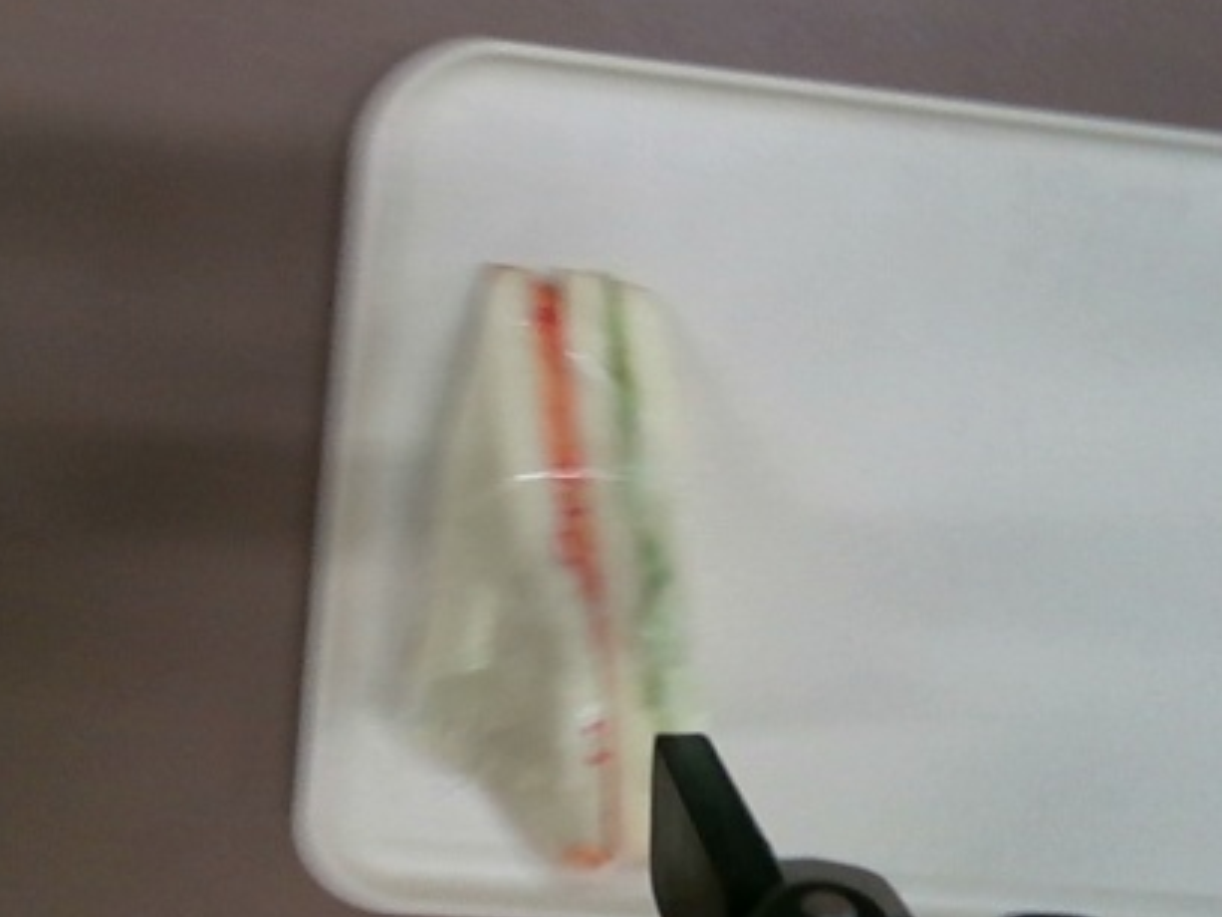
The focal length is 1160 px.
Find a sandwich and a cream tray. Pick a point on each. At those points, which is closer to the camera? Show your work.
Sandwich: pixel (569, 545), depth ≈ 29.0 cm
Cream tray: pixel (1005, 380), depth ≈ 32.9 cm
Comparison: 29.0 < 32.9
Closer: sandwich
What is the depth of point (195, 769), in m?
0.36
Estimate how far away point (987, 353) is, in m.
0.33
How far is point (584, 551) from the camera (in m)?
0.29
